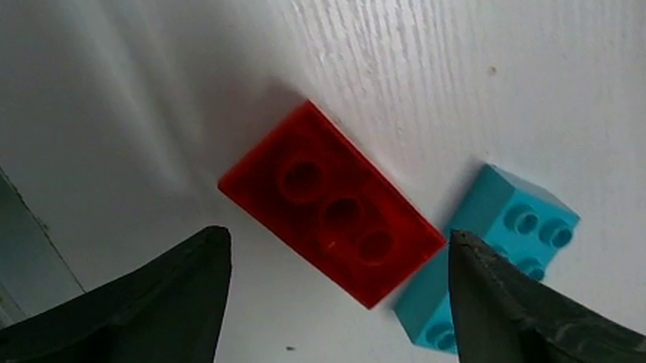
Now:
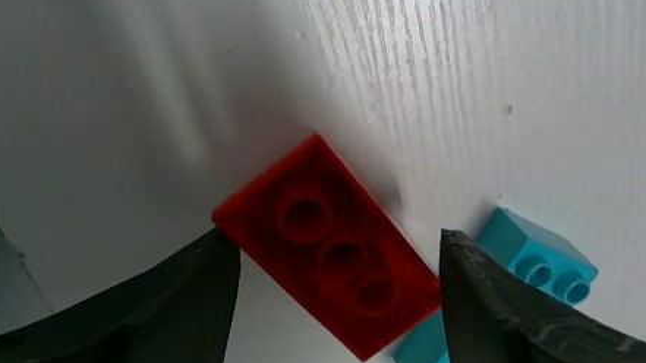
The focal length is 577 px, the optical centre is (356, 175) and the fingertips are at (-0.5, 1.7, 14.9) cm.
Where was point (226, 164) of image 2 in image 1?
[225, 134]
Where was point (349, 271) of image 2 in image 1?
[349, 224]
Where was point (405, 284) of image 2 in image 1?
[402, 235]
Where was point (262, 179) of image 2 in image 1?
[265, 143]
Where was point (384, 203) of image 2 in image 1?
[378, 162]
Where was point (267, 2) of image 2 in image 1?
out of view
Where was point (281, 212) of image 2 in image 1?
[282, 176]
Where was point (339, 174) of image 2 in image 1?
[333, 138]
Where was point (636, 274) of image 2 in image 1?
[614, 223]
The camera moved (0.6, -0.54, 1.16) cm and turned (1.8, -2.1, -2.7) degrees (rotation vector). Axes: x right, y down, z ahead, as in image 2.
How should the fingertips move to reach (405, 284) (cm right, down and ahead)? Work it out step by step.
Match in image 1: (402, 235)
Lens distortion: small
With the camera's turn undone = (402, 235) rotated by (-1.8, 2.1, 2.7) degrees = (420, 256)
Disparity in y = 256 - 284 = -28 px
Pixels from centre = 256 - 175 = 81 px
Depth = (focal length · move down - pixels from centre · move ahead) / disparity = (577 · (-0.54) - 81 · 1.16) / (-28) = (-311.58 - 93.96) / (-28) = -405.54 / (-28) = 14.5 cm
Right of the camera = (x - centre x) · depth / focal length = (405 - 356) · 14.5 / 577 = 1.2 cm
Down from the camera = (y - centre y) · depth / focal length = (284 - 175) · 14.5 / 577 = 2.7 cm
From the fingertips = (right, down, depth) - fingertips = (1.2, 2.7, 14.5) - (-0.5, 1.7, 14.9) = (1.7, 1.0, -0.4) cm
Would the fingertips close on that exact spot? yes
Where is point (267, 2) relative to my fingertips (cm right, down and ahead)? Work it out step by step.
Match in image 1: out of view, so can't triangulate
Depth by eye ≈ 13.4 cm
Right of the camera = (x - centre x) · depth / focal length = (267 - 356) · 13.4 / 577 = -2.1 cm
Down from the camera = (y - centre y) · depth / focal length = (2 - 175) · 13.4 / 577 = -4.0 cm
From the fingertips = (right, down, depth) - fingertips = (-2.1, -4.0, 13.4) - (-0.5, 1.7, 14.9) = (-1.6, -5.7, -1.5) cm
Would the fingertips close on that exact spot? no
